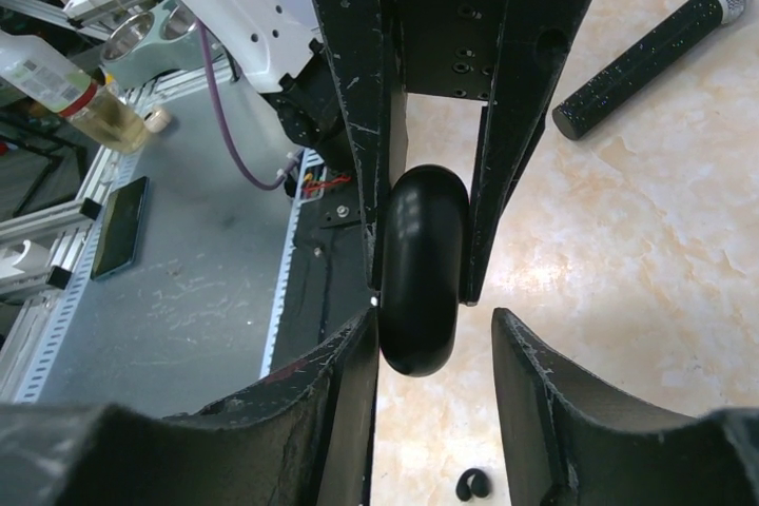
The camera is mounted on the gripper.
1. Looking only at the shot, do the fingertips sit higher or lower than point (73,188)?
Lower.
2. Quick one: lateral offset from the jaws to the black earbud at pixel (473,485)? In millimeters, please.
Right by 24mm.
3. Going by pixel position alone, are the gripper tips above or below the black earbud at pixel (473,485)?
Above.
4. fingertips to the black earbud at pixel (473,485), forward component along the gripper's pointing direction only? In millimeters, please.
9mm.
